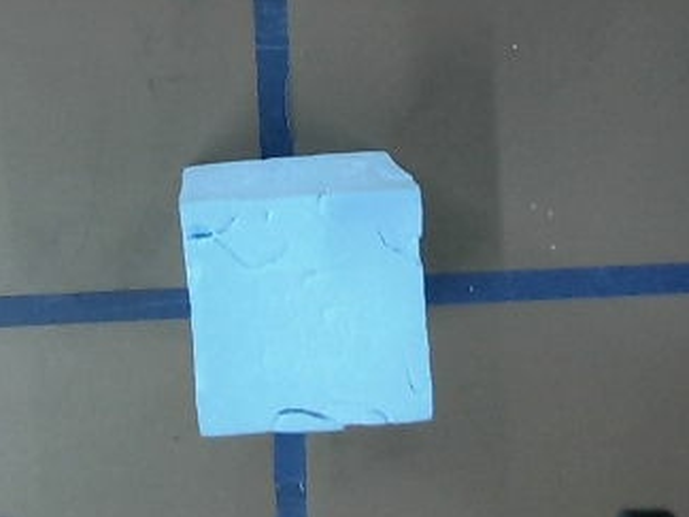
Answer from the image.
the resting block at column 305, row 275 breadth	5.7 centimeters.
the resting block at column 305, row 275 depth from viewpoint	24.4 centimeters.
